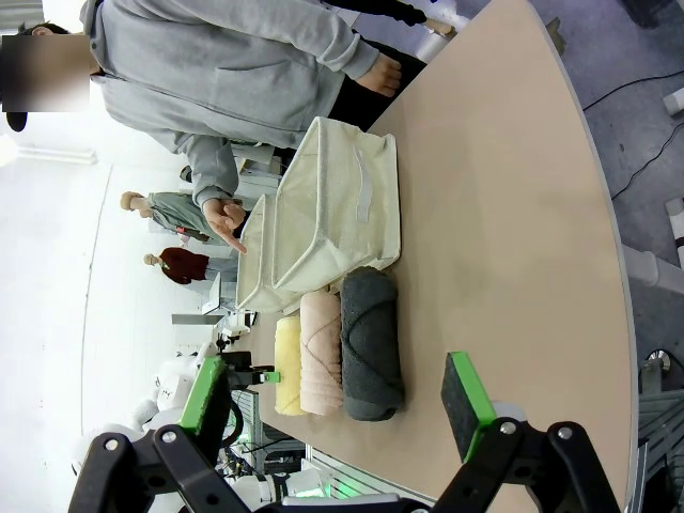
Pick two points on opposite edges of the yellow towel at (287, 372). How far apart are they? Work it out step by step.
Physical span ≈ 20.8 cm
Edges: (284, 318), (290, 415)
Span in pixels = √((290 - 284)² + (415 - 318)²) = 97 px
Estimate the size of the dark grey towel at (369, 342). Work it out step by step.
Physical span ≈ 20.6 cm
Edges: (365, 267), (375, 420)
Span in pixels = √((375 - 365)² + (420 - 267)²) = 153 px
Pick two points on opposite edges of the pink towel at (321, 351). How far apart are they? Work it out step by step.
Physical span ≈ 21.3 cm
Edges: (321, 292), (321, 414)
Span in pixels = 414 - 292 = 122 px
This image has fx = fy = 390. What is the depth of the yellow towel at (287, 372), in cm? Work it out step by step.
Depth = focal length × physical span / span in pixels = 390 × 20.8 / 97 = 83.6 cm
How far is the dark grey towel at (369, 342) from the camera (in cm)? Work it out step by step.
Depth = focal length × physical span / span in pixels = 390 × 20.6 / 153 = 52.5 cm
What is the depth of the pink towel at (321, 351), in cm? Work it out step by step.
Depth = focal length × physical span / span in pixels = 390 × 21.3 / 122 = 68.1 cm
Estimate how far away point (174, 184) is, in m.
5.396
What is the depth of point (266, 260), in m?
0.777
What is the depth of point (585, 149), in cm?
28.9
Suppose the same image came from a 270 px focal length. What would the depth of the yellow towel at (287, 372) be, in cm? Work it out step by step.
Depth = focal length × physical span / span in pixels = 270 × 20.8 / 97 = 57.9 cm
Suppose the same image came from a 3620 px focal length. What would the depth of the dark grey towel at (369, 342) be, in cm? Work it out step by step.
Depth = focal length × physical span / span in pixels = 3620 × 20.6 / 153 = 487.4 cm
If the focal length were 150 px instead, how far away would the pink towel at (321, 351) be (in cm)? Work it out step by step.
Depth = focal length × physical span / span in pixels = 150 × 21.3 / 122 = 26.2 cm
